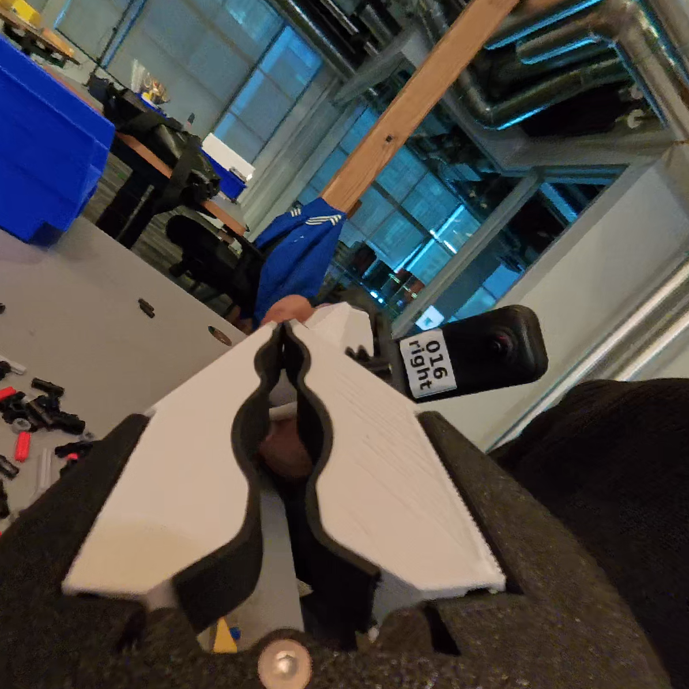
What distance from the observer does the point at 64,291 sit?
0.333 metres

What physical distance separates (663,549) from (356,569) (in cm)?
28.9

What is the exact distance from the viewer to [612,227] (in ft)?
9.987

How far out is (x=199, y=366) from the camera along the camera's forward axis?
408 millimetres

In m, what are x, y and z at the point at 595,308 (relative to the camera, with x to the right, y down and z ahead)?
(1.531, -0.201, 3.159)

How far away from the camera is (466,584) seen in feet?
0.214

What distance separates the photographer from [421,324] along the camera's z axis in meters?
4.648

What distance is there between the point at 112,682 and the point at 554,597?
5.7cm

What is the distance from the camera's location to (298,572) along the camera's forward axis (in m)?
0.299

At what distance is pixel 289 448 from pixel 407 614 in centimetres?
24.3

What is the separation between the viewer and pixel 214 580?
2.52 inches

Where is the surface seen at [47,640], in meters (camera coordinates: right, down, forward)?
(-0.037, 0.037, 0.051)

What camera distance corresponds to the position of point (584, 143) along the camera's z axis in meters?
3.596

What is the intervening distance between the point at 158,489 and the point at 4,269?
0.311 metres

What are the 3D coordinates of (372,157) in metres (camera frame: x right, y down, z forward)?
(0.128, -1.054, 2.777)

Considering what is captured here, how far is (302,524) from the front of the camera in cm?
31.8
